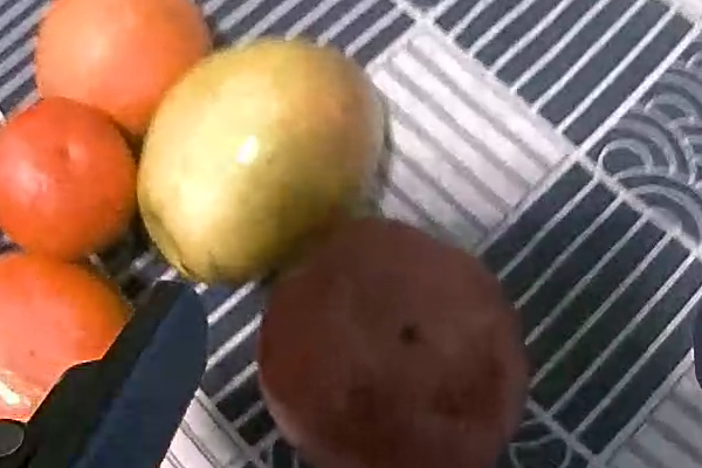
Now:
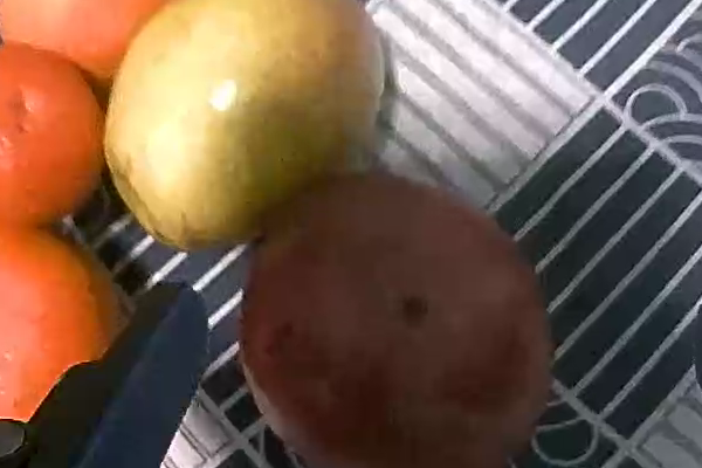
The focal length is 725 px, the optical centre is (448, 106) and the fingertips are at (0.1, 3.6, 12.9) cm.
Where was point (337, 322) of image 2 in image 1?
[342, 345]
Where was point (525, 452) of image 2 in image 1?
[505, 465]
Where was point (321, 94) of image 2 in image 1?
[330, 149]
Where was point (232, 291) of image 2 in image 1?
[249, 318]
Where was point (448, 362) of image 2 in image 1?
[441, 382]
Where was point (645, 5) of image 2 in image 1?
[617, 68]
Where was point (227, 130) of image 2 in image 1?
[250, 180]
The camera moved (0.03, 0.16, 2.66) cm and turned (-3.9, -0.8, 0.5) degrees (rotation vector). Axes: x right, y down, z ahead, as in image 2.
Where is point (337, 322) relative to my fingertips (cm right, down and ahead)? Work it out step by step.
Match in image 1: (342, 345)
Lens distortion: too large to triangulate
Estimated depth ≈ 13.2 cm
Right of the camera ≈ -2.1 cm
Down from the camera ≈ 4.1 cm
Offset = (right, down, depth) − fingertips = (-2.1, 4.1, 13.2) − (0.1, 3.6, 12.9) = (-2.2, 0.5, 0.3) cm
Between the fingers? maybe
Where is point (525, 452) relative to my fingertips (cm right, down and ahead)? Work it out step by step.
Match in image 1: (505, 465)
Lens distortion: too large to triangulate
Estimated depth ≈ 17.2 cm
Right of the camera ≈ 2.0 cm
Down from the camera ≈ 9.0 cm
Offset = (right, down, depth) − fingertips = (2.0, 9.0, 17.2) − (0.1, 3.6, 12.9) = (1.9, 5.4, 4.3) cm
Between the fingers? no
